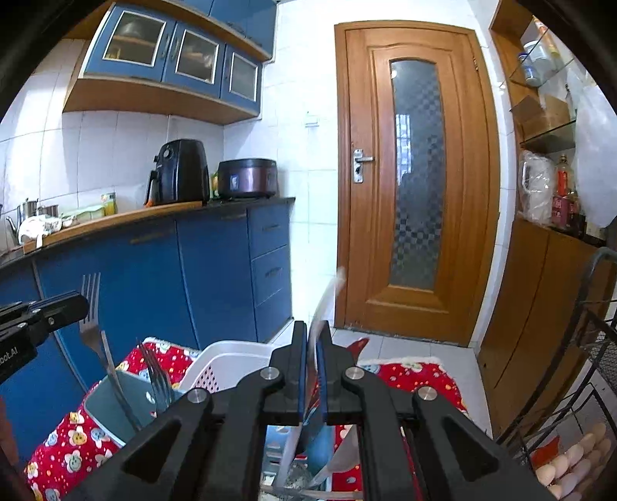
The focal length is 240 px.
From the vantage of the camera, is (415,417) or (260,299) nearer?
(415,417)

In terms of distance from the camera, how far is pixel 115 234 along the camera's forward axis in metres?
0.45

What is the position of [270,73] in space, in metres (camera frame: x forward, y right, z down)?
(1.108, -0.245, -1.228)

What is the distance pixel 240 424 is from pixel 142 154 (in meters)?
1.29

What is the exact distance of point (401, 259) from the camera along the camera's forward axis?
1200mm

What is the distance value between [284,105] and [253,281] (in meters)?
1.04

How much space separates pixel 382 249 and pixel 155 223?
1.06m

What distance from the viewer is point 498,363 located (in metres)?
0.75

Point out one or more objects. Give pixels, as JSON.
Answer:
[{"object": "metal fork", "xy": [91, 304]}, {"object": "holder", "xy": [115, 408]}, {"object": "white plastic fork", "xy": [328, 304]}, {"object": "wire rack", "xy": [570, 385]}]

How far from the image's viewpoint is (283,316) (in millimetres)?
1441

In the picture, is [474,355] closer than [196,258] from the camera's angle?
No

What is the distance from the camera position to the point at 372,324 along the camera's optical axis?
1356 millimetres

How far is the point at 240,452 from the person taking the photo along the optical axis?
1.76 inches

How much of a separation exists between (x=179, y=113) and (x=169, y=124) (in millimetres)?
83

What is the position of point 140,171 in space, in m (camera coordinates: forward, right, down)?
(0.870, -0.829, -0.472)

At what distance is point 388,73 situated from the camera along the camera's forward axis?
893mm

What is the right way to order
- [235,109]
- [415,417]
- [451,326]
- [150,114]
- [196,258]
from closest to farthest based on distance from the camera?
[415,417] < [196,258] < [150,114] < [235,109] < [451,326]

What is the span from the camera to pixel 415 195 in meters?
1.07
